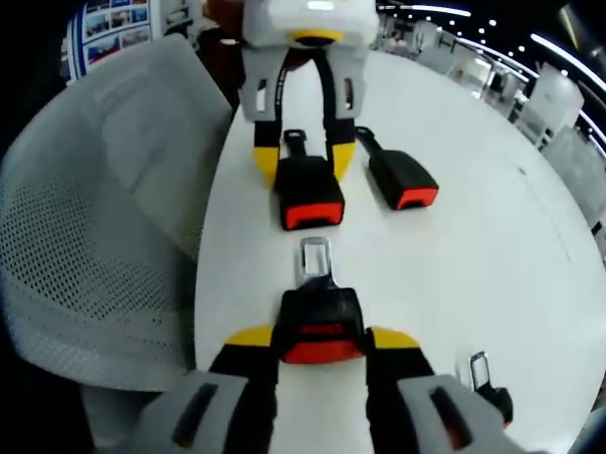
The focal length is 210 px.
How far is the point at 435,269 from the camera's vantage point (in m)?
0.154

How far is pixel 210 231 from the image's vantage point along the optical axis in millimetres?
174

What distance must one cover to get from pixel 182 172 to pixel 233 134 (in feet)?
0.326

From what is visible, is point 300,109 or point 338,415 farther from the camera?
point 300,109

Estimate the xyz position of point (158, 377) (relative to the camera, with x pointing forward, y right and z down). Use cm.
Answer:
(9.0, -10.0, 9.9)

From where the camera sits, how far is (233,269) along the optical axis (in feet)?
0.506

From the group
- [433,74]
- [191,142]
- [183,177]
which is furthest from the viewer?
[433,74]

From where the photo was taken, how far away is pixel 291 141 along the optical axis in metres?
0.248

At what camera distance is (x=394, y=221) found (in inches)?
7.22

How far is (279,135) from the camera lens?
0.163m

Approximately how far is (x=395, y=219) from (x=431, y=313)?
9.2 cm

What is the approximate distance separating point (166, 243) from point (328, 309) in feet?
0.476

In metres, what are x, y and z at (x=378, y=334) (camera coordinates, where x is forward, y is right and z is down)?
(0.092, 0.038, 0.054)

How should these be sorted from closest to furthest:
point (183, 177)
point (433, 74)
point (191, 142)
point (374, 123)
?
point (183, 177) → point (191, 142) → point (374, 123) → point (433, 74)

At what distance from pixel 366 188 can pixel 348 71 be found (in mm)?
116

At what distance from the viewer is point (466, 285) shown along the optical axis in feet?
0.470

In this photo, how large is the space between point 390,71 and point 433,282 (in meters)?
0.845

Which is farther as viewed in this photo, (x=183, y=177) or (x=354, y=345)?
(x=183, y=177)

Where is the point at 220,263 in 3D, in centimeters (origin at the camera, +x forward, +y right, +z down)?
(15.7, -6.5, 2.8)

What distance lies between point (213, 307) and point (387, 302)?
0.127 m

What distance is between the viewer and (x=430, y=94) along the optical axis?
0.482 m

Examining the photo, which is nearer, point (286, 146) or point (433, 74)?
point (286, 146)

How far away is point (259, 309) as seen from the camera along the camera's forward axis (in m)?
0.137
